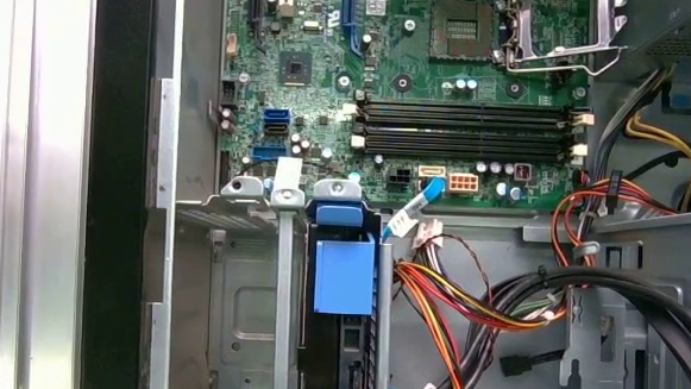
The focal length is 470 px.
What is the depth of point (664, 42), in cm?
26.6
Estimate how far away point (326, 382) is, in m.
0.173
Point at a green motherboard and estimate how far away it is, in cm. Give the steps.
Position in the image: (376, 51)
Edge pixels: (222, 86), (586, 86)
Apparent span = 586 - 222 = 364 px
True span: about 24.1 cm
Distance = focal length * true span / apparent span = 470 * 24.1 / 364 = 31.1 cm
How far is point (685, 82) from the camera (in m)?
0.320
